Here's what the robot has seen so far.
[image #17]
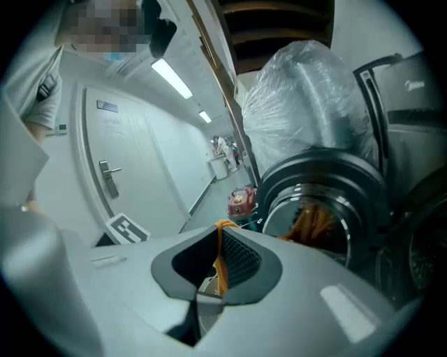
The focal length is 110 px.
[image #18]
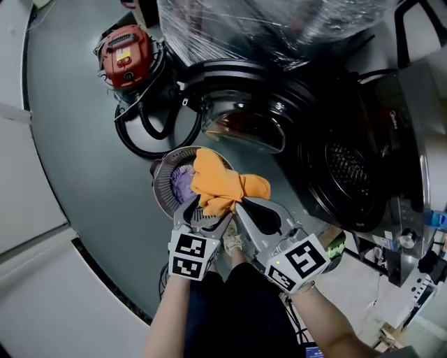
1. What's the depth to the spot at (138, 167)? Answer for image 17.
102 centimetres
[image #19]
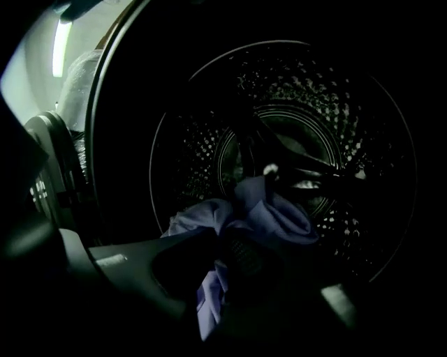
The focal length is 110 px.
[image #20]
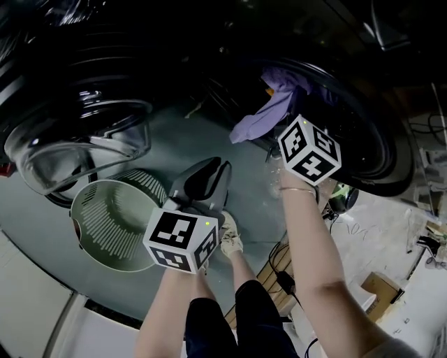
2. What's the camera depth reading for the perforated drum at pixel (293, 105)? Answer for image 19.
29 centimetres
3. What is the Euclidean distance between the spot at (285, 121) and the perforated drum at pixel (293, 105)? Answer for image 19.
7 centimetres
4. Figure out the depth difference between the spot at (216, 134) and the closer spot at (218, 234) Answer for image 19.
31 centimetres
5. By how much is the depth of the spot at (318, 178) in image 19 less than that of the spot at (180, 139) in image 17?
190 centimetres
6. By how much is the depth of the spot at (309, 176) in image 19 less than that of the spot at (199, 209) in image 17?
155 centimetres
